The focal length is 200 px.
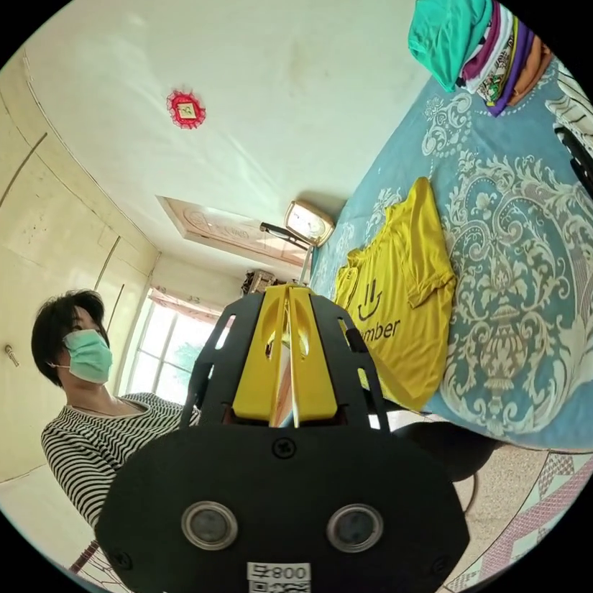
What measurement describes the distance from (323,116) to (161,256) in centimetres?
474.6

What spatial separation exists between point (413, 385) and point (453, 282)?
0.229 m

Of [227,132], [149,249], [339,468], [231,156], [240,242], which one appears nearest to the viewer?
[339,468]

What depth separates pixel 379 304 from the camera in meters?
0.639

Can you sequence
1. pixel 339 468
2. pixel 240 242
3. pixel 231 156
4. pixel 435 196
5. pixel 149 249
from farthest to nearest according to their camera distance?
1. pixel 149 249
2. pixel 240 242
3. pixel 231 156
4. pixel 435 196
5. pixel 339 468

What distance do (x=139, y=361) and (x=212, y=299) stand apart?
2.623 meters

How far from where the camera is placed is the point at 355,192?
1.263 metres

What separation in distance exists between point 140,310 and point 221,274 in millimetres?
2194

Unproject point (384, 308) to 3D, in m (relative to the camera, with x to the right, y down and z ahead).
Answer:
(0.277, 0.037, 0.602)

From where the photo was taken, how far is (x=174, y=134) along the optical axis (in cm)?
105.9

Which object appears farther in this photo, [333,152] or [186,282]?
[186,282]

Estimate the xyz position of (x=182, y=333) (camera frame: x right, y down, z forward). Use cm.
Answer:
(-266.4, 89.3, 422.5)

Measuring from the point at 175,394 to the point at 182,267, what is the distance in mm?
3049

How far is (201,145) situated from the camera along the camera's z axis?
1.177m

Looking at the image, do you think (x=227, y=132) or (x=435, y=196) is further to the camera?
(x=227, y=132)

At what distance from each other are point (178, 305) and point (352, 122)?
14.996ft

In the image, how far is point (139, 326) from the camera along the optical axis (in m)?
3.898

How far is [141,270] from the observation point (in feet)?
11.951

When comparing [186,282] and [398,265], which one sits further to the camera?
[186,282]

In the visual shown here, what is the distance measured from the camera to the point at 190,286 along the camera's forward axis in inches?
162.56

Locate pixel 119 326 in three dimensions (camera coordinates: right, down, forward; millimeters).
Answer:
(-3840, 687, 3312)

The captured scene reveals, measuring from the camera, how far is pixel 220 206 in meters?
1.980

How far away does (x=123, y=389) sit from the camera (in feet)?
11.712
